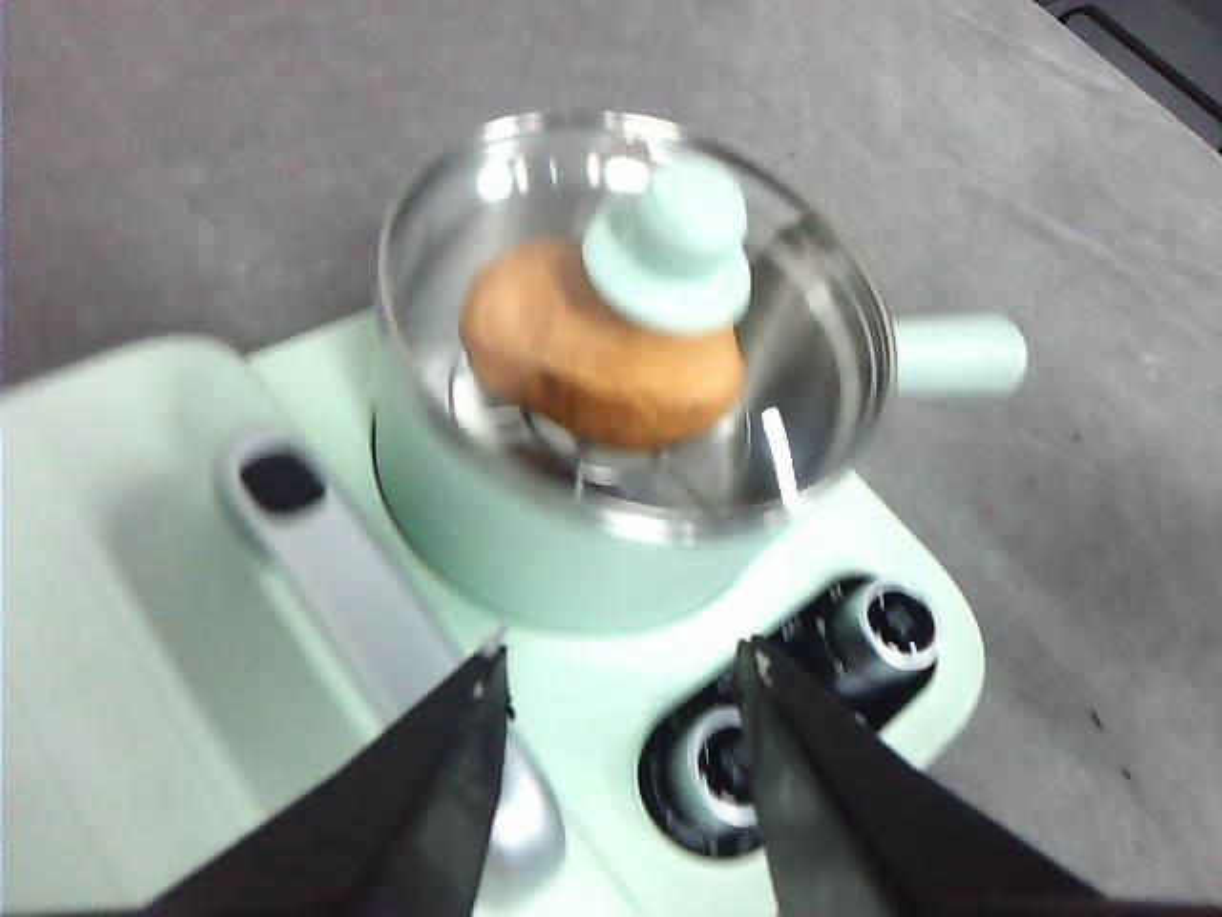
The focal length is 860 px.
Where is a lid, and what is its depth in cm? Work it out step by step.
Location: (631, 323)
Opposite edges: (406, 192), (852, 456)
Size in pixels = sqrt((852 - 406)^2 + (456 - 192)^2) = 518 px
Real size ≈ 15.5 cm
Depth = focal length * real size / size in pixels = 860 * 15.5 / 518 = 25.7 cm
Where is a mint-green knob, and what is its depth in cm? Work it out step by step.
Location: (663, 256)
Opposite edges: (660, 166), (670, 330)
Size in pixels = sqrt((670 - 660)^2 + (330 - 166)^2) = 164 px
Real size ≈ 4.3 cm
Depth = focal length * real size / size in pixels = 860 * 4.3 / 164 = 22.5 cm
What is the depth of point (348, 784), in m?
0.084
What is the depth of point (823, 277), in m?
0.301
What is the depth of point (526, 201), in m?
0.297
